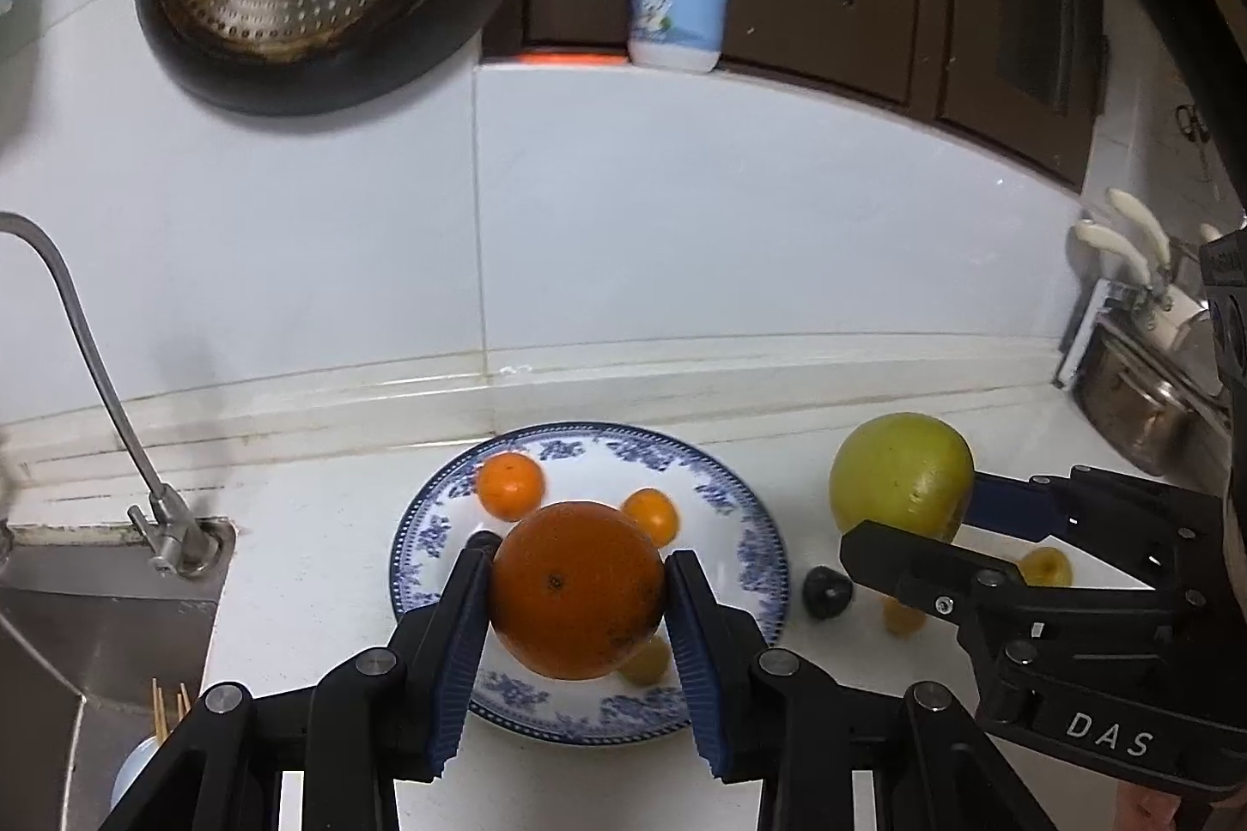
1. Tracing a straight line with your finger from the small orange fruit at (507,480) toward the green-yellow fruit at (904,468), do you move left or right?
A: right B: left
A
2. Assuming they are the same real size, which would fill less of this camera's frame, the green-yellow fruit at (904,468) or the small orange fruit at (507,480)?
A: the green-yellow fruit B: the small orange fruit
B
3. In the camera's view, which way would the large orange at (574,599) need to slide to line up with the green-yellow fruit at (904,468): right or left?
A: right B: left
A
4. Which of the green-yellow fruit at (904,468) or the large orange at (574,599) sits with a smaller gap to the image's lower border?
A: the large orange B: the green-yellow fruit
A
5. Is it false that the small orange fruit at (507,480) is closer to the camera than the large orange at (574,599)?
A: yes B: no
A
